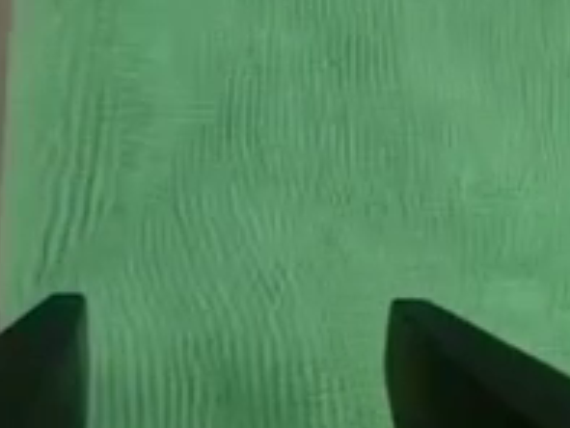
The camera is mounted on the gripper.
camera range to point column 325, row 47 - 7.0 inches
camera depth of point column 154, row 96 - 6.2 inches
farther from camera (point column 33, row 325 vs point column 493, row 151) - point column 493, row 151
